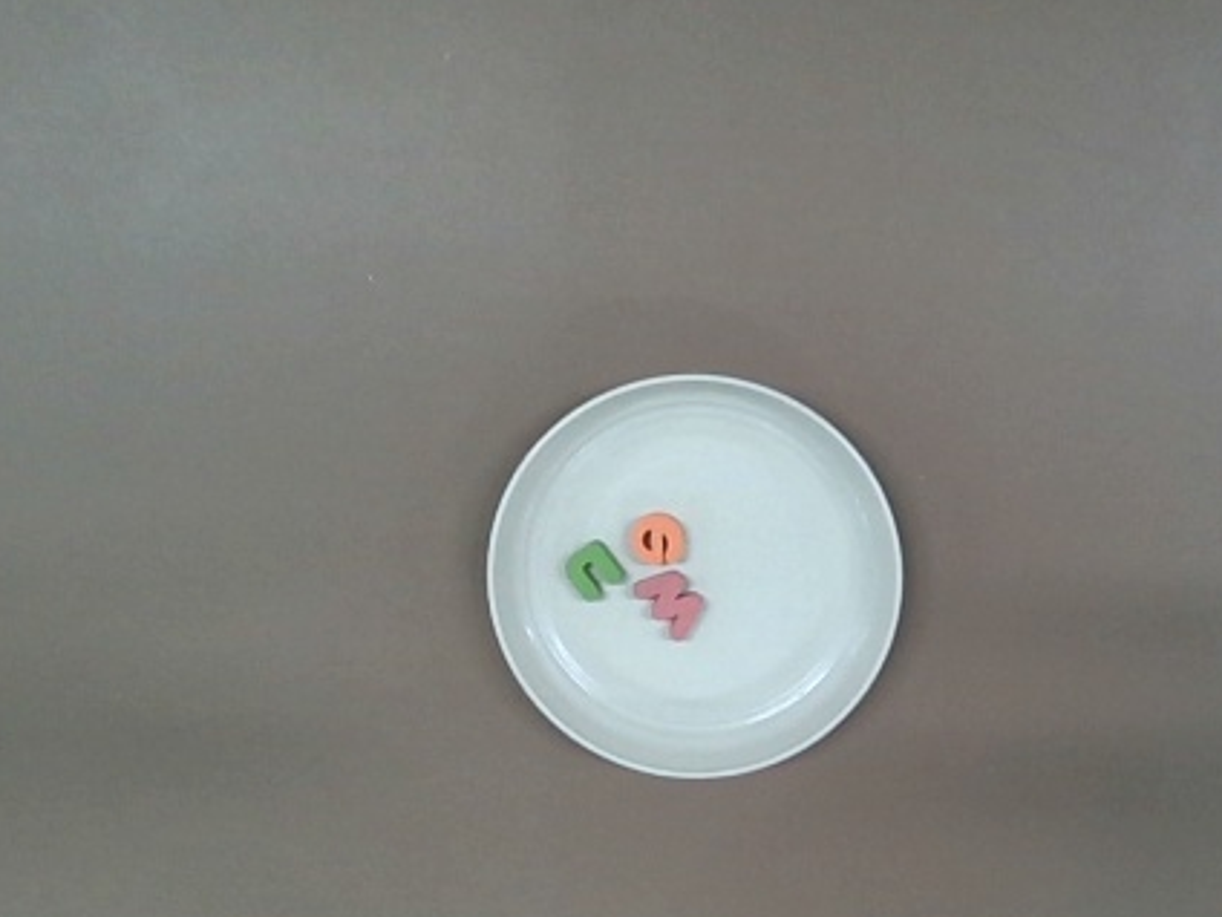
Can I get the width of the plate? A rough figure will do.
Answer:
8 in
